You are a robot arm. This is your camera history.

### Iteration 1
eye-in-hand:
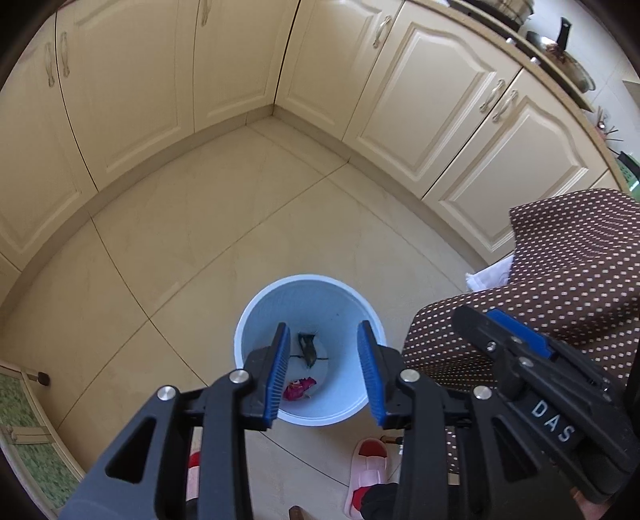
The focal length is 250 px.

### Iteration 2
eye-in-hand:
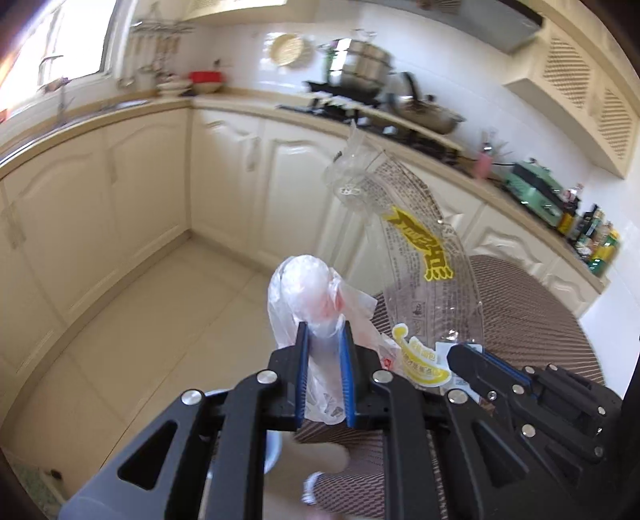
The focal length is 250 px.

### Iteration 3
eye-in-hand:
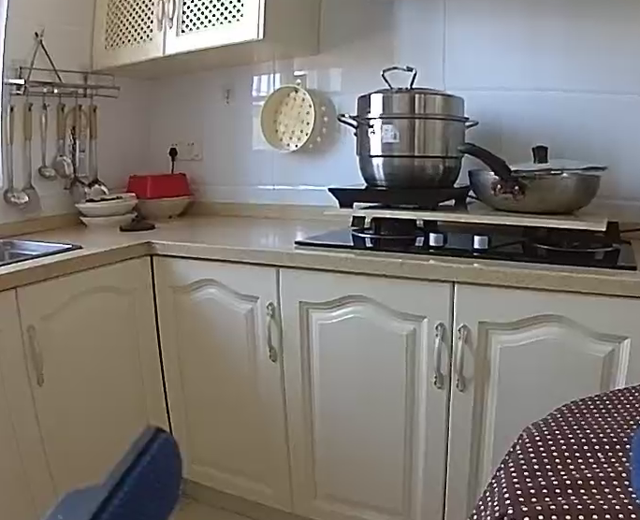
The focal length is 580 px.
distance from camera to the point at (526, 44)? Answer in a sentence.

The point at (526, 44) has a depth from the camera of 58.5 inches.

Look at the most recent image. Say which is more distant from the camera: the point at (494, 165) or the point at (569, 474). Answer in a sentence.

Seen from the camera, of the point at (494, 165) and the point at (569, 474) the further one is the point at (494, 165).

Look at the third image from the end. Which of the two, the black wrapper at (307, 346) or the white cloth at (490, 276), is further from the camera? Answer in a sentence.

Seen from the camera, of the black wrapper at (307, 346) and the white cloth at (490, 276) the further one is the black wrapper.

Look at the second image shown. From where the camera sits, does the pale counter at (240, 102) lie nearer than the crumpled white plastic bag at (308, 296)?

Nope.

